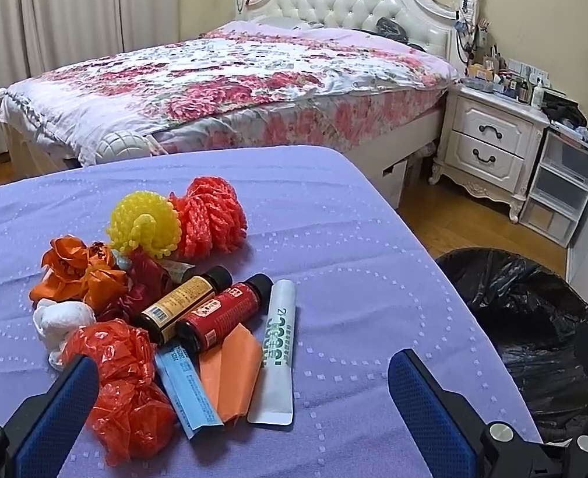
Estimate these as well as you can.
Query: Determine whether the spot at pixel (372, 435) is positioned farther from the camera than the spot at pixel (164, 80). Write 1 for yes and 0 for no.
Result: 0
Query: Tell me whether the spot at pixel (433, 129) is closer to the camera than the spot at pixel (210, 259). Write 1 for yes and 0 for no.
Result: 0
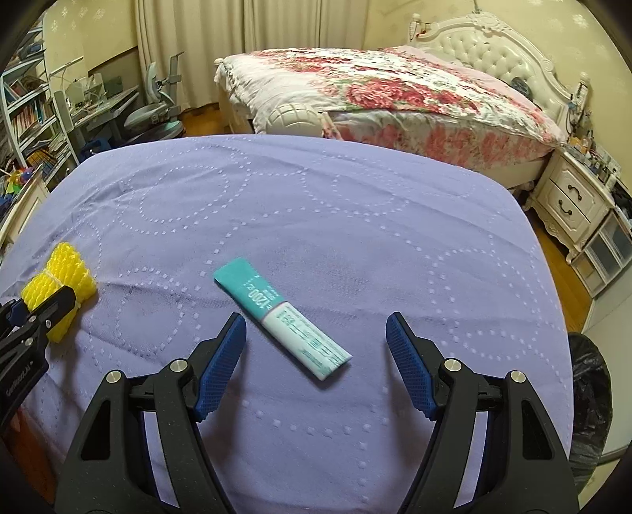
Query: Determine whether the spot at pixel (512, 250) is positioned farther from the camera than the spot at pixel (281, 457). Write 1 for yes and 0 for no.
Result: 1
Query: Tell me whether the spot at pixel (331, 271) is closer to the camera than the spot at pixel (368, 462). Write 1 for yes and 0 for no.
Result: 0
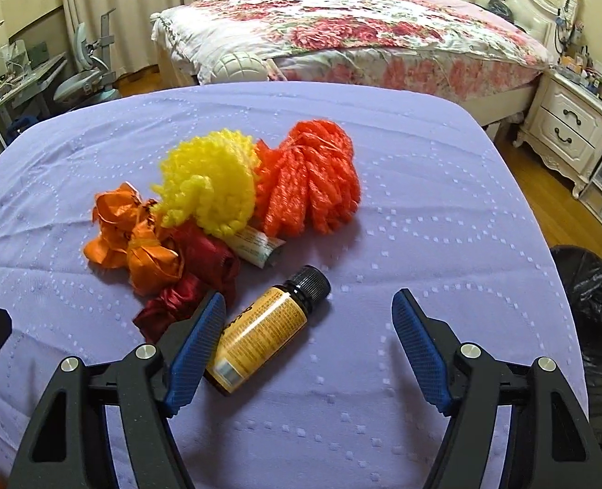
Query: Determine whether the spot at pixel (111, 417) is positioned farther from the camera than the spot at pixel (510, 147). Write 1 for yes and 0 for no.
Result: 0
Query: Tell me whether the spot at pixel (247, 390) is closer to the camera than the spot at pixel (409, 170). Write 1 for yes and 0 for no.
Result: 1
